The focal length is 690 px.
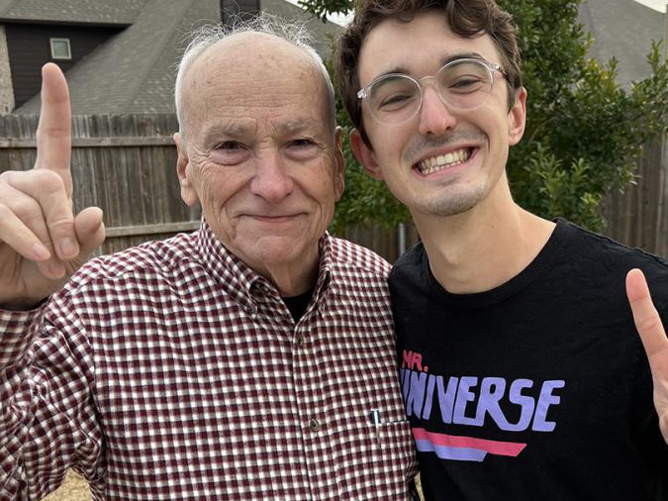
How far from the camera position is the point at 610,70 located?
3286 mm

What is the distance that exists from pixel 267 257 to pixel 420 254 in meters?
0.53

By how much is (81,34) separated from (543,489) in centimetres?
1681

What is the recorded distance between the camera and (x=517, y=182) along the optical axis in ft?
10.9

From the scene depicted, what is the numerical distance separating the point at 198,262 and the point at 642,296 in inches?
38.2

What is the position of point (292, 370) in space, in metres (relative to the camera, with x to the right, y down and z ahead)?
(-0.09, 0.27, 1.55)

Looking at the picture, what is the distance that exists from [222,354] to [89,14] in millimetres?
16318

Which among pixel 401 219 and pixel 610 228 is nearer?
pixel 401 219

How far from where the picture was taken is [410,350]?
1715 millimetres

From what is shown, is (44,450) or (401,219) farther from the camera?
(401,219)

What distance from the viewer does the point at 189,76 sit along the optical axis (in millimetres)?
1612

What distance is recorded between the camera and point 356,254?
6.67 ft

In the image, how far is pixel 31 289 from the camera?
1170 millimetres

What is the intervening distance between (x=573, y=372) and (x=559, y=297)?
168 mm

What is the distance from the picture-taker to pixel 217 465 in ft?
4.77

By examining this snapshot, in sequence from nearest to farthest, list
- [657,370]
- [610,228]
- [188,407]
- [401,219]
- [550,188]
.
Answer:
[657,370]
[188,407]
[550,188]
[401,219]
[610,228]

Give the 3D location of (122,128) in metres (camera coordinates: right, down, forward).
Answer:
(-2.03, -1.17, 6.79)

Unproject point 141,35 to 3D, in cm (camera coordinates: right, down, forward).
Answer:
(-418, -466, 1543)

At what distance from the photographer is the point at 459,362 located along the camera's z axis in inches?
61.8

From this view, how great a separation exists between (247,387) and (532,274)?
2.23ft

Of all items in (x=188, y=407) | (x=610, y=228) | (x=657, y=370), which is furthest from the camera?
(x=610, y=228)

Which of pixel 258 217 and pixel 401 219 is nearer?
pixel 258 217

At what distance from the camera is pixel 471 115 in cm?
160
